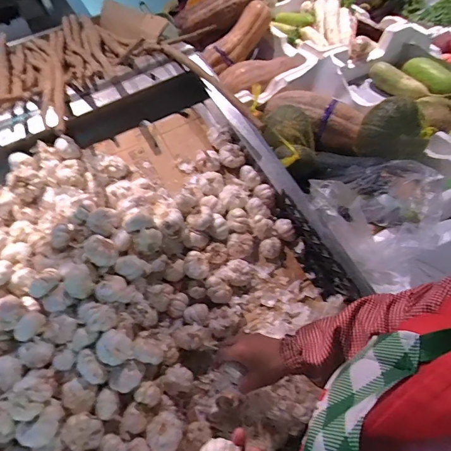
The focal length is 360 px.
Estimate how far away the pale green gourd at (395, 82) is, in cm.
125.2
